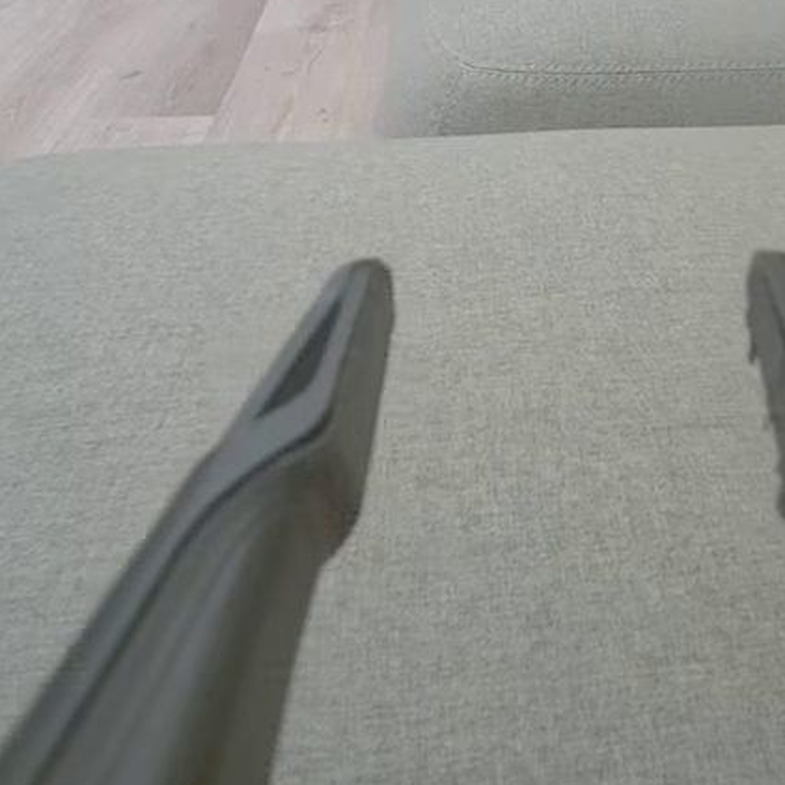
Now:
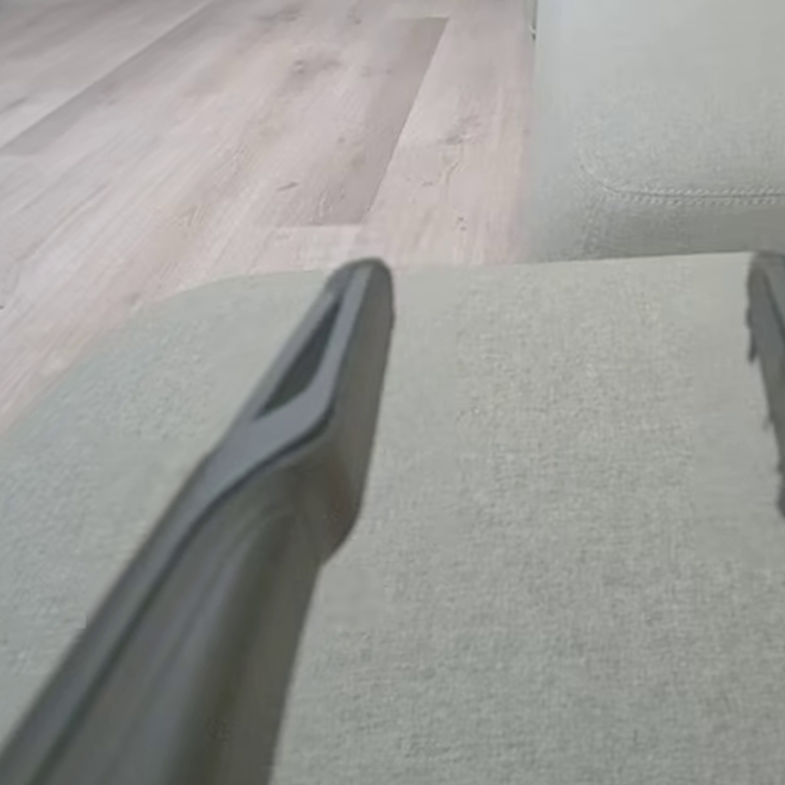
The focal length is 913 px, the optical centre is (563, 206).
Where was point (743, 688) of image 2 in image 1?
[568, 599]
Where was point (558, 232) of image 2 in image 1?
[411, 112]
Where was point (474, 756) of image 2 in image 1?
hidden
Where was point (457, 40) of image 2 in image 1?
out of view
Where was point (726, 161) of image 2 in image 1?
[591, 35]
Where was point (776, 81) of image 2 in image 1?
out of view
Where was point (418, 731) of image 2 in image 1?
hidden
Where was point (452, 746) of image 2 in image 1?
hidden
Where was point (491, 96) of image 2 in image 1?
out of view
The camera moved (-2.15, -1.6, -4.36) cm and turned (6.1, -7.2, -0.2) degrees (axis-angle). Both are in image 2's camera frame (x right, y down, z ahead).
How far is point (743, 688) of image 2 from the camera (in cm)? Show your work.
Same point in image 1: (568, 599)
Lens distortion: small
Without the rotation = (568, 599) rotated by (-6.1, 7.2, 0.2) degrees = (685, 725)
Shift in x = 685 - 743 = -58 px
Pixels from centre = 685 - 563 = 122 px
Depth = (focal length · move right - pixels from centre · move ahead) / shift = (913 · (-2.15) - 122 · (-4.36)) / (-58) = (-1962.95 - (-531.92)) / (-58) = -1431.03 / (-58) = 24.7 cm
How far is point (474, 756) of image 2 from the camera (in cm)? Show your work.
Same point in image 1: hidden, so can't triangulate
Estimated depth ≈ 23.0 cm
